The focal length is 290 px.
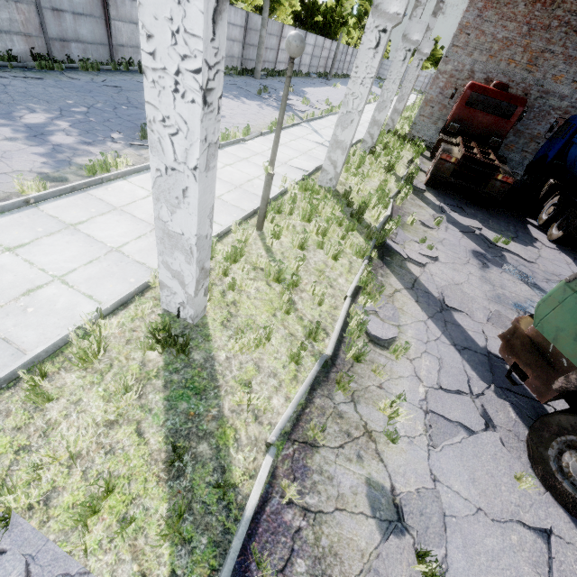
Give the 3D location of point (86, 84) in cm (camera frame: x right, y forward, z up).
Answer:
(-809, 1153, 816)

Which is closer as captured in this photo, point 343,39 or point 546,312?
point 546,312

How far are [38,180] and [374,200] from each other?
832cm

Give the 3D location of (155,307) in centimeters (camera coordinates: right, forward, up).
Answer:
(-199, 431, -29)

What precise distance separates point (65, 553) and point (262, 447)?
180 centimetres

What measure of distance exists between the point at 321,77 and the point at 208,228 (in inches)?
1670

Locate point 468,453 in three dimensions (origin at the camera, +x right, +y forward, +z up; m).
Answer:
(2.35, 3.77, -2.15)

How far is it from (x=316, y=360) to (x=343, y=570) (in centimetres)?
225

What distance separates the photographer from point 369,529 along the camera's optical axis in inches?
115

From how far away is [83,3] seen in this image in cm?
1239

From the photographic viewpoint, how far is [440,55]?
62.2 meters

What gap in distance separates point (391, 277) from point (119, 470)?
5749 millimetres

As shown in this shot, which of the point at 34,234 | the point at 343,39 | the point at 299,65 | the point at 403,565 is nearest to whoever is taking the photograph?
the point at 403,565

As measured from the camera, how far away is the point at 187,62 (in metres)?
2.26

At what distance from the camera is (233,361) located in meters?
3.96

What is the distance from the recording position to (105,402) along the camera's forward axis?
126 inches

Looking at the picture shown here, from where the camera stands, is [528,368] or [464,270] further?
[464,270]

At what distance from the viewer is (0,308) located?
12.2 feet

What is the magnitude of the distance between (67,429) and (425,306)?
5997 millimetres

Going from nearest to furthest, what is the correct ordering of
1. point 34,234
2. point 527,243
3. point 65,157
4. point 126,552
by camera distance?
point 126,552, point 34,234, point 65,157, point 527,243

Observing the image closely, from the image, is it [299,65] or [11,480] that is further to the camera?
[299,65]

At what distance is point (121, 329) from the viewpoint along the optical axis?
3.92 metres

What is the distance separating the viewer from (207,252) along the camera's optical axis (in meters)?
3.65
